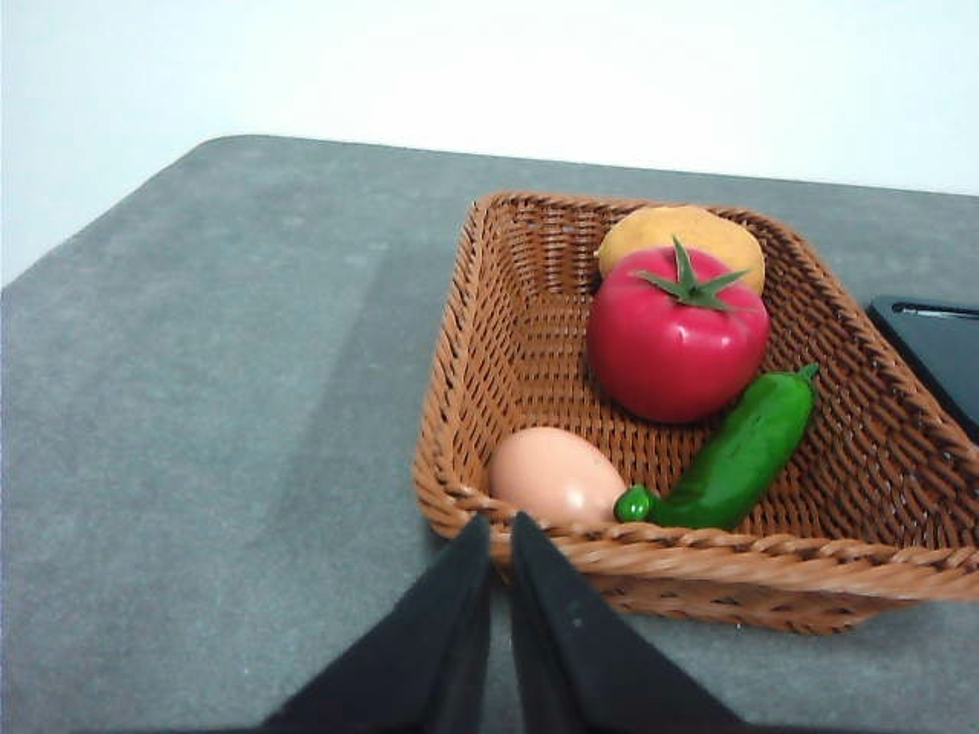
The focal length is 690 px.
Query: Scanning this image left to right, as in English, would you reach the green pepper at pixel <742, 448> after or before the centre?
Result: After.
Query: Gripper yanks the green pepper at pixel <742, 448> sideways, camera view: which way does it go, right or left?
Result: Left.
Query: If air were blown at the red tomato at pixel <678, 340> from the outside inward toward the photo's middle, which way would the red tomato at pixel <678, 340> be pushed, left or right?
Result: Left.
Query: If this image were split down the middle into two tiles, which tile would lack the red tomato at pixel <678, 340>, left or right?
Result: Left.
